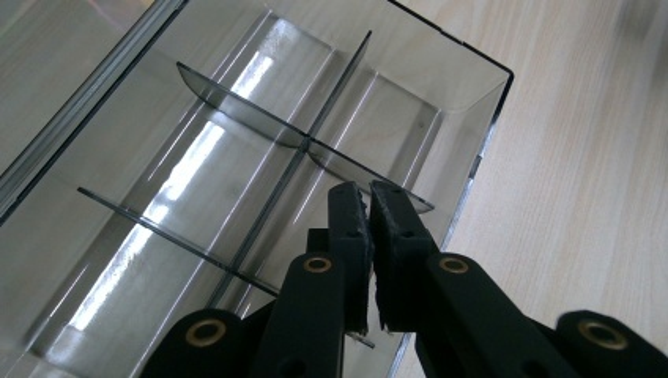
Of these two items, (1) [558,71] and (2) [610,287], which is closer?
(2) [610,287]

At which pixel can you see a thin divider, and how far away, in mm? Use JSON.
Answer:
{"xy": [358, 169], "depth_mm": 145}

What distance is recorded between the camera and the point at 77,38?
0.157 meters

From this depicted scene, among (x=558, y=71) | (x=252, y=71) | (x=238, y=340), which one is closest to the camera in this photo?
(x=238, y=340)

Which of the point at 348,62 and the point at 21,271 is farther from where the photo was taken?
the point at 348,62

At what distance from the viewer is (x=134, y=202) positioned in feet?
0.476

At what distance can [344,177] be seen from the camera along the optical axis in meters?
0.162

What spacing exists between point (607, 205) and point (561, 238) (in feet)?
0.128

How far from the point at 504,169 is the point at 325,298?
0.158 m

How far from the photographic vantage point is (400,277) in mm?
79

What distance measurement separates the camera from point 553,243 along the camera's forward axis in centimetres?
17.9

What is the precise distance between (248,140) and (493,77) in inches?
4.46

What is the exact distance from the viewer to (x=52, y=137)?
104mm

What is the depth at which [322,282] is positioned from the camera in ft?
0.217

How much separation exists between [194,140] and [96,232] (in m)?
0.055

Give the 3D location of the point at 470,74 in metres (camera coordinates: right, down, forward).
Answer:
(0.062, -0.051, 0.153)

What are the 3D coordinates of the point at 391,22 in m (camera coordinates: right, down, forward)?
(0.026, -0.073, 0.149)

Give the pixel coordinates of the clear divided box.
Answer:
(237, 158)

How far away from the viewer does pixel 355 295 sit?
8.0 cm
